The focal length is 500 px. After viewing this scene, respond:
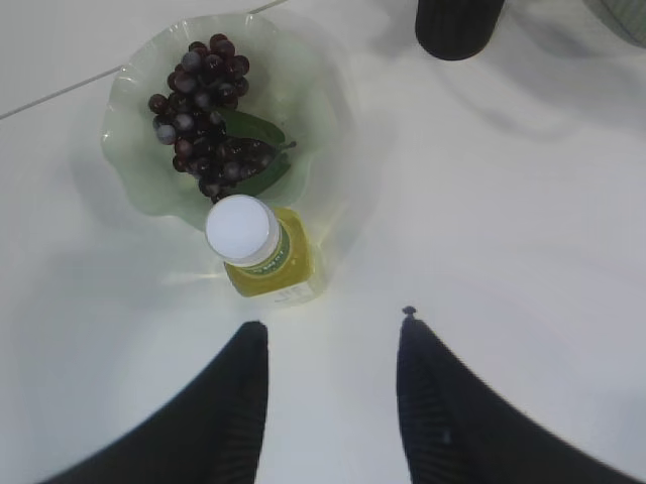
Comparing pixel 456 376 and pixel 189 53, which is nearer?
pixel 456 376

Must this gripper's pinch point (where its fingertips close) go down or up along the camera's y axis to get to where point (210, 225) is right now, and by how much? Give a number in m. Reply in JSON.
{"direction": "up", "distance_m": 0.032}

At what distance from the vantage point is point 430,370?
0.09 m

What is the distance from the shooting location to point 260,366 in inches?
4.22

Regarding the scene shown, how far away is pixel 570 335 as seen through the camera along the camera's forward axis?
44.4 centimetres

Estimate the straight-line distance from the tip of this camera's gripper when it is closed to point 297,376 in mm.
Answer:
354

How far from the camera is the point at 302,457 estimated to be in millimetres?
440

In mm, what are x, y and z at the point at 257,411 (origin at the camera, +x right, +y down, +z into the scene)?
(-14, 39, 105)

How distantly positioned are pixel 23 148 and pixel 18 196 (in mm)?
53

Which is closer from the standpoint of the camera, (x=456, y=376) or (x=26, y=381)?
(x=456, y=376)

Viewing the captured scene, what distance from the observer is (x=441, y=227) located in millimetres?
478

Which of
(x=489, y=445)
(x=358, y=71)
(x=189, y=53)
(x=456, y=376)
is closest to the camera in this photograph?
(x=489, y=445)

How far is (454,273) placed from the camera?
466 millimetres

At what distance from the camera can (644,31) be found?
1.586ft

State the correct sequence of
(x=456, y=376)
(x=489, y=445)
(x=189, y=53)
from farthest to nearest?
(x=189, y=53) → (x=456, y=376) → (x=489, y=445)

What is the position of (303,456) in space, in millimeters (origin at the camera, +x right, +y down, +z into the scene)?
(-18, 204, 441)

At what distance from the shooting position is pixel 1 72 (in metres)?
0.56

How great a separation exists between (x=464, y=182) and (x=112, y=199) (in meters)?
0.36

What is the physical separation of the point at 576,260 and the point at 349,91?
0.28m

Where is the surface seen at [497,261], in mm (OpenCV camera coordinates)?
(162, 34, 465)

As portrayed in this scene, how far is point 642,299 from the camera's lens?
17.56 inches

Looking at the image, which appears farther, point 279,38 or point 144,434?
point 279,38

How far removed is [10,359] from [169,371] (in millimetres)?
159

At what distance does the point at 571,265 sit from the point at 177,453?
46.2cm

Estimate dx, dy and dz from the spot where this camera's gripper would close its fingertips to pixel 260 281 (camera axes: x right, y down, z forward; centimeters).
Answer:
(-4.5, 0.7, 21.9)

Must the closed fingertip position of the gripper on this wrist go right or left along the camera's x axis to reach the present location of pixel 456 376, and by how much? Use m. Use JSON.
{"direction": "right", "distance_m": 0.022}

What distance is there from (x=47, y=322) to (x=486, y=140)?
46.7 centimetres
